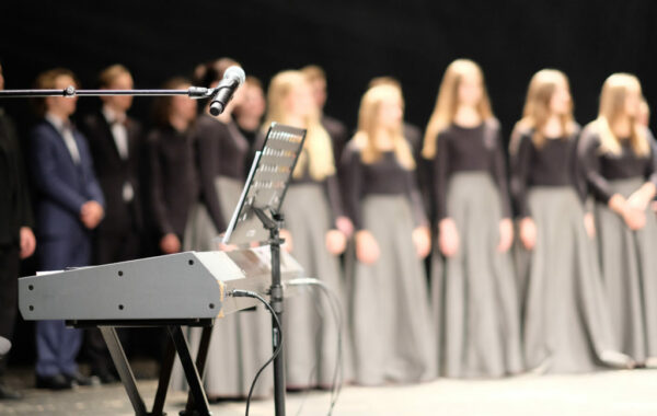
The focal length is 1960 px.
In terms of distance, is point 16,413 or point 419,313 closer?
point 16,413

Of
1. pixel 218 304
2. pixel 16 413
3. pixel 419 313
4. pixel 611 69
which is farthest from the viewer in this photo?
pixel 611 69

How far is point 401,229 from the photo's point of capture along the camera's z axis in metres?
11.4

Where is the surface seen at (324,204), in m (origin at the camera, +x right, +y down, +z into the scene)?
(-0.02, -0.02, 11.01)

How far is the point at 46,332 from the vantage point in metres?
11.3

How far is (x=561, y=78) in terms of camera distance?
11852 millimetres

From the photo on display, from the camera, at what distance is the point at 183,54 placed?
13789mm

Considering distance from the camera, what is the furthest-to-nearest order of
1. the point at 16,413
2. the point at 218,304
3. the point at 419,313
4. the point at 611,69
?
the point at 611,69
the point at 419,313
the point at 16,413
the point at 218,304

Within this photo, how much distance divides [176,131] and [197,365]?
5.10 m

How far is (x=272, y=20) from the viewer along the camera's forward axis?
1388 centimetres

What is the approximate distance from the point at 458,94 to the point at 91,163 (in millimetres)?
2309

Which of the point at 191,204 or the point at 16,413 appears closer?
the point at 16,413

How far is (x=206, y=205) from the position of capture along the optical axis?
33.5 feet

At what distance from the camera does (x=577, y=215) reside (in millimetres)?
11734

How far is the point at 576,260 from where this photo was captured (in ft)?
38.5

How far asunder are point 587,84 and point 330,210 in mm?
3399

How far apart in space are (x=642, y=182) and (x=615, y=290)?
2.28ft

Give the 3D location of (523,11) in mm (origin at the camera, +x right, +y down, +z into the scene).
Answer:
(1394, -1402, 13945)

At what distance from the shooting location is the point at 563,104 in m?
11.8

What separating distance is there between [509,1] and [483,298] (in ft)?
10.7

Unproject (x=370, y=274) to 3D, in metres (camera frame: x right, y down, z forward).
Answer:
(0.24, 0.38, 11.33)

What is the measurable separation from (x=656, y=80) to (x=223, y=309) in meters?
8.78

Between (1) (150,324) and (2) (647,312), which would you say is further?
(2) (647,312)
